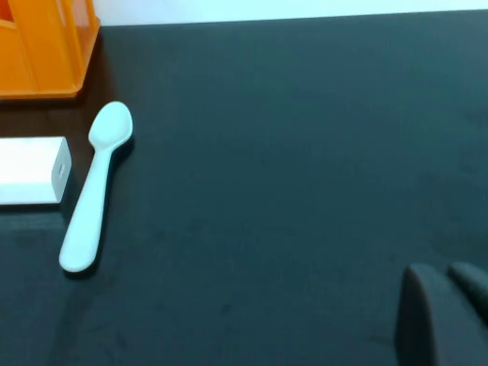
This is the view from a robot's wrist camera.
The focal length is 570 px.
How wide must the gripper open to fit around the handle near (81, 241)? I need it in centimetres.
2.0
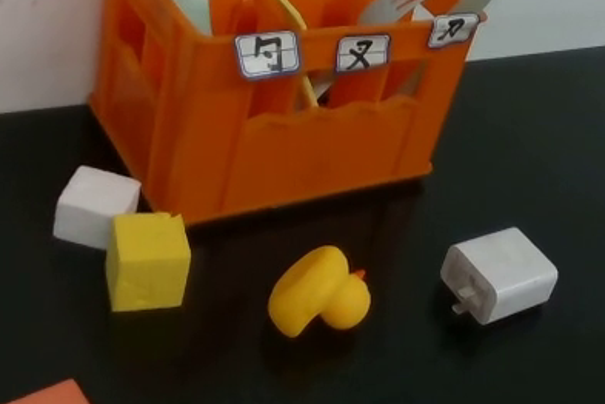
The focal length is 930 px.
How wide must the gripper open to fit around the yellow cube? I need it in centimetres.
4.3
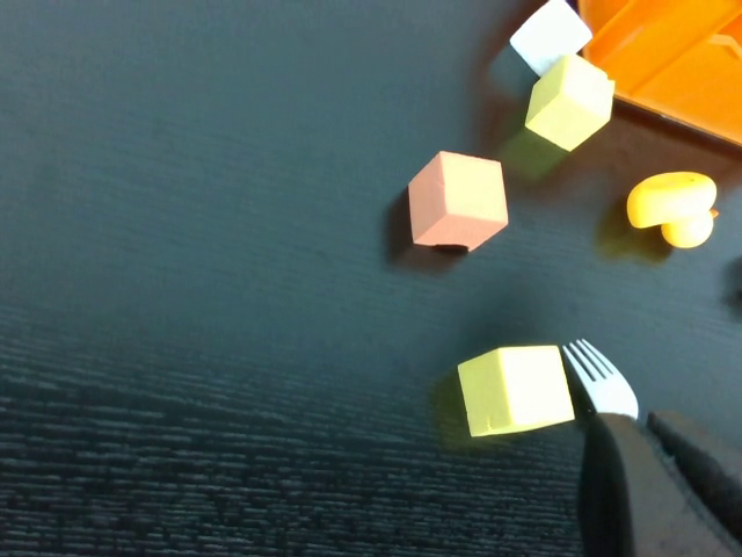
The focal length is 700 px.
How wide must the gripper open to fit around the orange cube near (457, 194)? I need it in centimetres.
5.1
